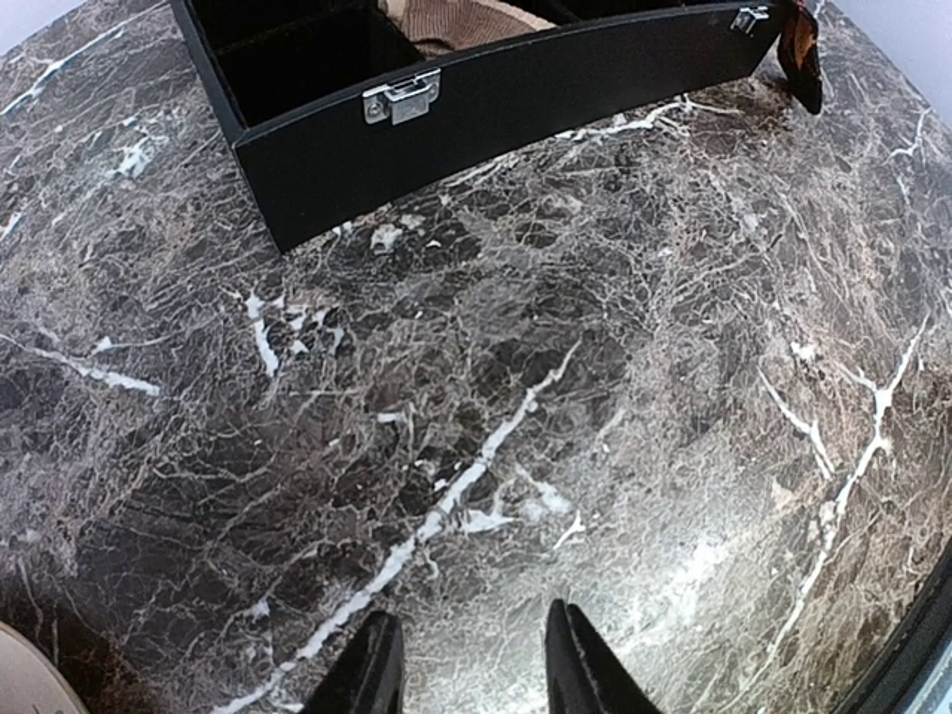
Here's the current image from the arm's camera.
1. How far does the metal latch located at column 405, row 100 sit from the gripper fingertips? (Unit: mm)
About 164 millimeters
